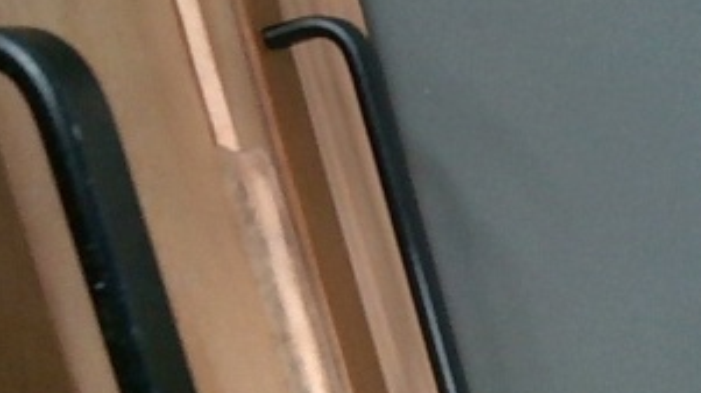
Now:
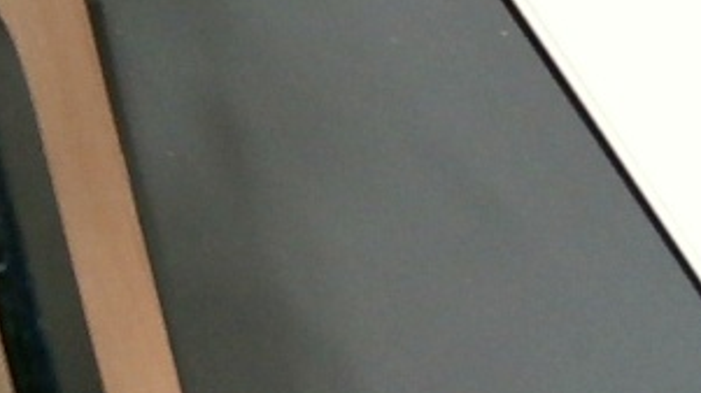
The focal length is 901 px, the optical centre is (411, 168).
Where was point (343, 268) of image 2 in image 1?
[606, 199]
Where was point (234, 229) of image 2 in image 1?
[492, 164]
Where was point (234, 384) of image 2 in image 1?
[495, 317]
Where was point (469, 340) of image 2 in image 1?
out of view
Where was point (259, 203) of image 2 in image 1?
[518, 137]
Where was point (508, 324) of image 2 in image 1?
out of view
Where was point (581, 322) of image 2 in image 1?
out of view
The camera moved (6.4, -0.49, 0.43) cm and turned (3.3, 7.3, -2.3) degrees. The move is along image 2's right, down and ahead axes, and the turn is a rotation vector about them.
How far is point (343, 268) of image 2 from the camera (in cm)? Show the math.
In image 1: (606, 199)
Lens distortion: small
Without the rotation = (606, 199) rotated by (-3.3, -7.3, 2.3) degrees = (487, 256)
Parallax in x = 487 − 343 = 144 px
Pixels from centre = 487 − 411 = 76 px
Depth = (focal length × move right − pixels from centre × move ahead) ÷ parallax = (901 × 6.4 − 76 × 0.43) ÷ 144 = (5766.4 − 32.68) ÷ 144 = 5733.72 ÷ 144 = 39.8 cm
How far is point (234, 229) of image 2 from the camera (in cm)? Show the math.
In image 1: (492, 164)
Lens distortion: small
Without the rotation = (492, 164) rotated by (-3.3, -7.3, 2.3) degrees = (376, 217)
Parallax in x = 376 − 234 = 142 px
Pixels from centre = 376 − 411 = -35 px
Depth = (focal length × move right − pixels from centre × move ahead) ÷ parallax = (901 × 6.4 − (-35) × 0.43) ÷ 142 = (5766.4 − (-15.05)) ÷ 142 = 5781.45 ÷ 142 = 40.7 cm
